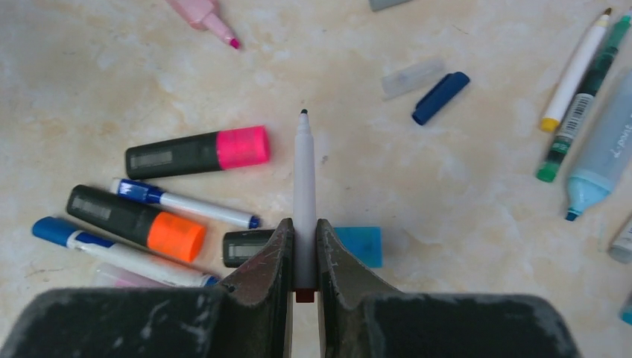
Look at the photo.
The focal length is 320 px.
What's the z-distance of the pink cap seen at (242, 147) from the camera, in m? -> About 0.214 metres from the camera.
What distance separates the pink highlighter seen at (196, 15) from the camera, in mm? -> The depth is 231 millimetres.
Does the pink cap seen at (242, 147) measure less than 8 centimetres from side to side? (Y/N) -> Y
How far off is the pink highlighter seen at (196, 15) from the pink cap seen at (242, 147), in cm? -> approx 10.6 centimetres
